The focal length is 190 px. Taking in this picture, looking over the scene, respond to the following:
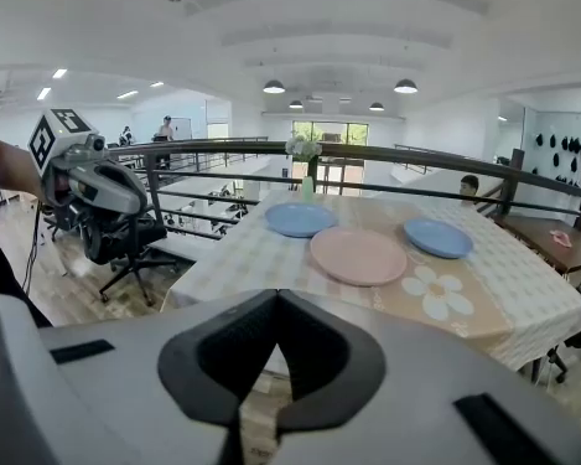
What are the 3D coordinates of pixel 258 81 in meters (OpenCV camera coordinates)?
(-0.993, -4.720, 4.669)

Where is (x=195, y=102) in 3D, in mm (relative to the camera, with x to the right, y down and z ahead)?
(-3000, -3971, 4540)

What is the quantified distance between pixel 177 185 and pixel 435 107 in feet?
20.77

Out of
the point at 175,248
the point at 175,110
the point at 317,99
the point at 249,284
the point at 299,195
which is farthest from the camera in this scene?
the point at 317,99

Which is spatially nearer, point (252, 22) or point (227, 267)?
point (227, 267)

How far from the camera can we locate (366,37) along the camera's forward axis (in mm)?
2575

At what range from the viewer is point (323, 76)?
442.9 centimetres

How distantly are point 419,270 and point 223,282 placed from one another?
494 millimetres

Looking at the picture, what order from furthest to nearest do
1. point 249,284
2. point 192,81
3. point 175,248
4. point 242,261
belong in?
point 192,81 > point 175,248 > point 242,261 > point 249,284

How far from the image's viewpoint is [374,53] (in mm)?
3033

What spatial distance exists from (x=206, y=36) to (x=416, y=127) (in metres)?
6.17

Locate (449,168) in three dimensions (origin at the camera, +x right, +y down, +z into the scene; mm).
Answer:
(959, -343, 896)

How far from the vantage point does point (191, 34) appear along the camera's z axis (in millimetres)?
2175

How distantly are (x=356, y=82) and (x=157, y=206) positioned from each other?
611.6 cm

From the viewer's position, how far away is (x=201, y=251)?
64.57 inches

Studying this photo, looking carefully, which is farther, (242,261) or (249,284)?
(242,261)

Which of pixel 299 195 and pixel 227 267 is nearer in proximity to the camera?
pixel 227 267

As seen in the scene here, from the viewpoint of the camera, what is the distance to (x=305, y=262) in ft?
1.63

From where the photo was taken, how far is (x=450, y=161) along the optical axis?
2.835 ft

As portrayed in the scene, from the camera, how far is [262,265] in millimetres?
477

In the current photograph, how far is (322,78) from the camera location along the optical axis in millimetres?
4529

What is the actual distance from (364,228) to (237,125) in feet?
20.29

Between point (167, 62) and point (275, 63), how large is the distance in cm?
278.8
